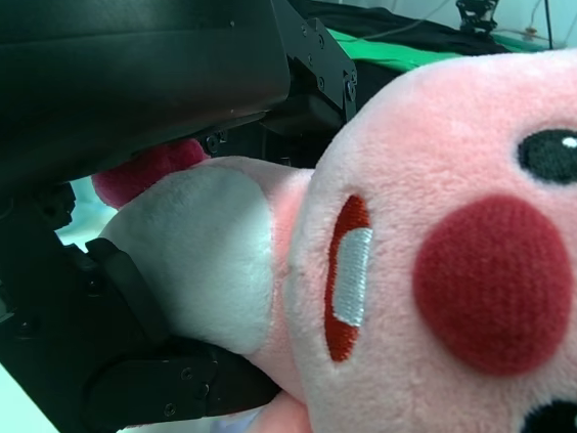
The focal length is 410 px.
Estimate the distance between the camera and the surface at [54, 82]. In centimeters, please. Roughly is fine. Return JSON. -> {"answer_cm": 6}
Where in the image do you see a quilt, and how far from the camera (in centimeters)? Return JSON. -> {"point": null, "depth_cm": null}
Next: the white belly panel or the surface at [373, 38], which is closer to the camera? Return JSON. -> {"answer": "white belly panel"}
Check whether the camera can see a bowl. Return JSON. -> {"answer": false}
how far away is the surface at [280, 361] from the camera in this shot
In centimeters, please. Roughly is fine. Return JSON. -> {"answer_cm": 9}
